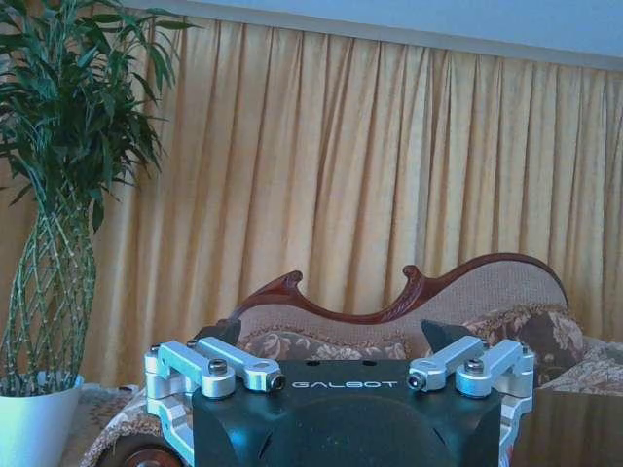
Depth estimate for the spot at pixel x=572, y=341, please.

62.4 inches

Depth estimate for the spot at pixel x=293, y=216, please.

93.1 inches

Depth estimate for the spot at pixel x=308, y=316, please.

69.8 inches

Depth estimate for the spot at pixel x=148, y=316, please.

88.0 inches

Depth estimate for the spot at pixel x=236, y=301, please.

90.9 inches

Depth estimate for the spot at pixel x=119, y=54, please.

67.9 inches

